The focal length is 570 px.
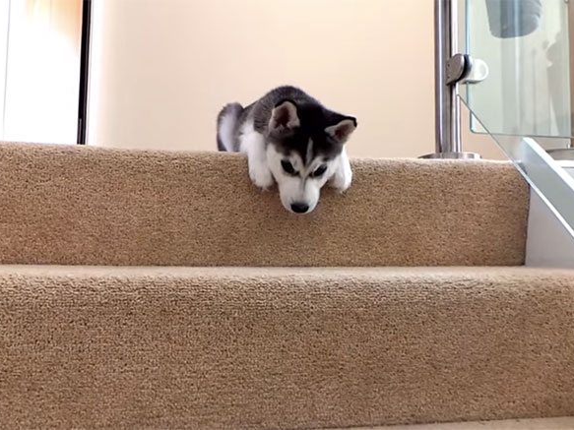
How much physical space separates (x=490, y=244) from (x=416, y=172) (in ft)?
0.83

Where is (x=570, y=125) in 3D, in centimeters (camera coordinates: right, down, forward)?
(72, -23, 146)

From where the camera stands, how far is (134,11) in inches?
123

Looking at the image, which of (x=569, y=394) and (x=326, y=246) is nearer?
(x=569, y=394)

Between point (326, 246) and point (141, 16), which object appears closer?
point (326, 246)

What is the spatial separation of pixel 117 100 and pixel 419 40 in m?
1.73

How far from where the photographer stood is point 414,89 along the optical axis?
3.25 metres

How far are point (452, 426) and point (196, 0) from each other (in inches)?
109

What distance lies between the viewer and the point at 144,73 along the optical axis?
3.11 metres

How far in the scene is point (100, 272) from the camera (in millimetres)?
1047

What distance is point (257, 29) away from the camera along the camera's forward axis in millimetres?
3182

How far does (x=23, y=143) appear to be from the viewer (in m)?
1.29

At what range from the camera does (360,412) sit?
101cm

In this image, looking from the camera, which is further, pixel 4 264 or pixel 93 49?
pixel 93 49

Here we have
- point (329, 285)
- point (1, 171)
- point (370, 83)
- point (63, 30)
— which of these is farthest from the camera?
point (370, 83)

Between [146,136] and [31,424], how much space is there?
235cm

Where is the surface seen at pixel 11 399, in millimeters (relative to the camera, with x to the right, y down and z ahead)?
(-448, 299, 928)

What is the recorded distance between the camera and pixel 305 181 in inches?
51.1

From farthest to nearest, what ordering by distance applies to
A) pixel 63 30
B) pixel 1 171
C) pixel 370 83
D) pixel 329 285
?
1. pixel 370 83
2. pixel 63 30
3. pixel 1 171
4. pixel 329 285

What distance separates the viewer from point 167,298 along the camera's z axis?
989mm

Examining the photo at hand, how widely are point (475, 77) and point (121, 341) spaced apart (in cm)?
132

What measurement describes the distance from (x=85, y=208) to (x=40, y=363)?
0.42m

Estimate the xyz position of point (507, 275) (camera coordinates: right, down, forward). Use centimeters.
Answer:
(44, 12, 113)
